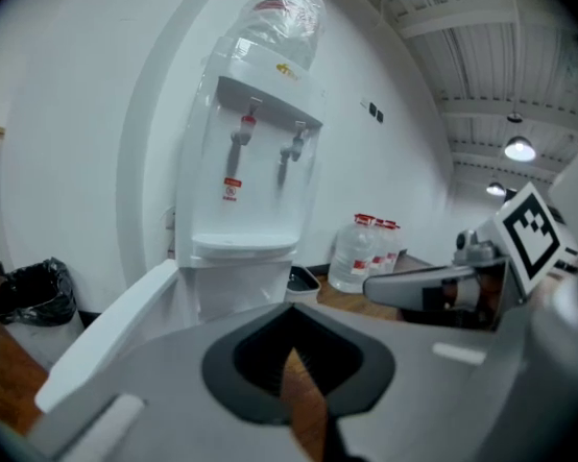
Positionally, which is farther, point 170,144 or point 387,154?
point 387,154

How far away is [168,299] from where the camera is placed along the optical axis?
0.735 ft

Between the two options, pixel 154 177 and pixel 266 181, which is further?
pixel 154 177

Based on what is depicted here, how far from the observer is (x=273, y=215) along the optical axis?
1.135 feet

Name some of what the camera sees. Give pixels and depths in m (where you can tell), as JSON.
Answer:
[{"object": "dispenser", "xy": [250, 191], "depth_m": 0.302}, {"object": "door", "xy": [111, 326]}]

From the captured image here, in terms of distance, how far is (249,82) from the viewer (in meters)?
0.20

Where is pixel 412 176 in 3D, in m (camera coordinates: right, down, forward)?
(1.527, -0.656, 1.605)

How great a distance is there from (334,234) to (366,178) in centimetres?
50.7

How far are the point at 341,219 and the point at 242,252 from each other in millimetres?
901

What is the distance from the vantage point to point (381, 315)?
2.496 ft

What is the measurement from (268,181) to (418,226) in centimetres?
283.2

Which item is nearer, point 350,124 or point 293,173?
point 293,173

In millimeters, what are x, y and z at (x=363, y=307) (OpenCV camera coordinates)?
(434, 441, 819)

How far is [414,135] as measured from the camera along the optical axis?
1461 millimetres

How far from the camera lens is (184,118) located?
44.3 cm

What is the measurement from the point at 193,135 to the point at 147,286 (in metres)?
0.24

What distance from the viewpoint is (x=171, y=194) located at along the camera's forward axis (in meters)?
0.50

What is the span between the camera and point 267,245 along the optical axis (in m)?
0.30
